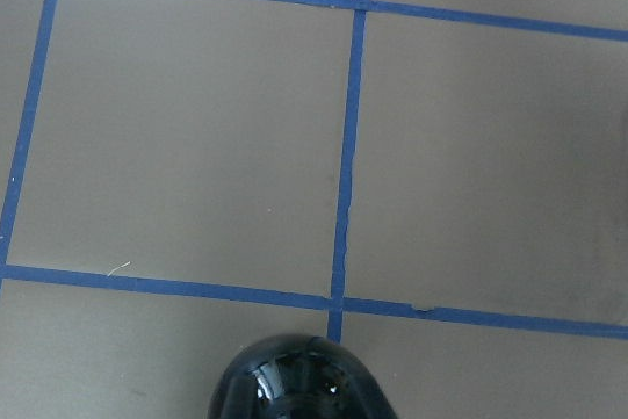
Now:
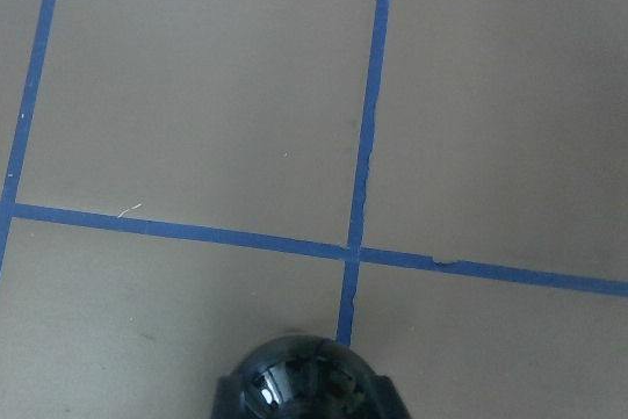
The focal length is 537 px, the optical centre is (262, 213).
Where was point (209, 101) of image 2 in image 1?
[194, 161]
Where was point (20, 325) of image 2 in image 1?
[11, 386]
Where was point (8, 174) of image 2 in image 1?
out of view
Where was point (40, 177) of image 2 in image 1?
[30, 238]
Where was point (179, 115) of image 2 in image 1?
[165, 175]
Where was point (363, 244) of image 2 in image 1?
[346, 294]
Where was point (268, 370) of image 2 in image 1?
moved
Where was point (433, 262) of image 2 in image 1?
[413, 310]
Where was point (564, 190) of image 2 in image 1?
[532, 237]
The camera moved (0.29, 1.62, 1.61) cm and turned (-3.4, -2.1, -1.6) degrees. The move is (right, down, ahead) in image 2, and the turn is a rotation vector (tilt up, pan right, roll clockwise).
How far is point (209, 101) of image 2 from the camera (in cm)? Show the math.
Same point in image 1: (194, 161)
Lens distortion: small
Without the rotation = (194, 161) rotated by (3.4, 2.1, 1.6) degrees = (215, 127)
Parallax in y = 127 - 101 = 26 px
Pixels from centre = 127 - 213 = -86 px
Depth = (focal length · move down - pixels from centre · move ahead) / parallax = (537 · 1.62 - (-86) · 1.61) / 26 = (869.94 - (-138.46)) / 26 = 1008.4 / 26 = 38.8 cm
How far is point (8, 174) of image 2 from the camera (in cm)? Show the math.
Same point in image 1: out of view, so can't triangulate
Depth ≈ 37.6 cm
